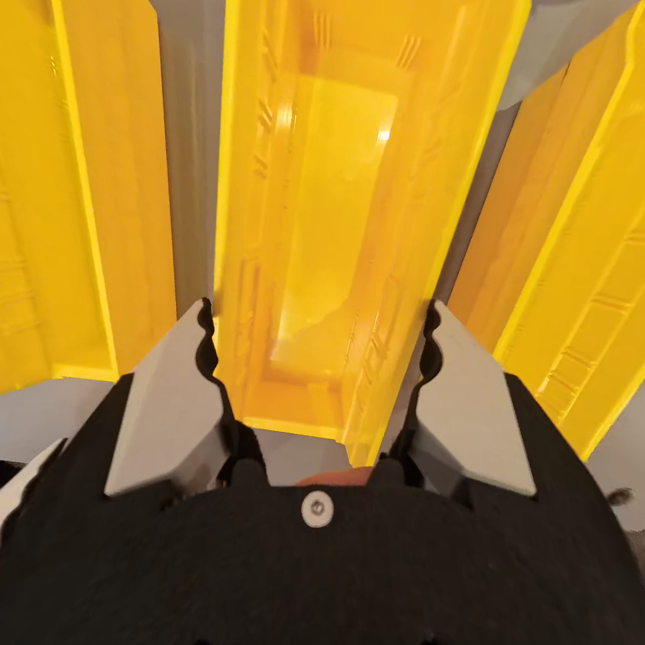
- sensor-to-pixel 600,464 distance (mm): 343
- sensor-to-pixel 339,636 distance (mm): 37
- sensor-to-pixel 476,218 distance (mm): 240
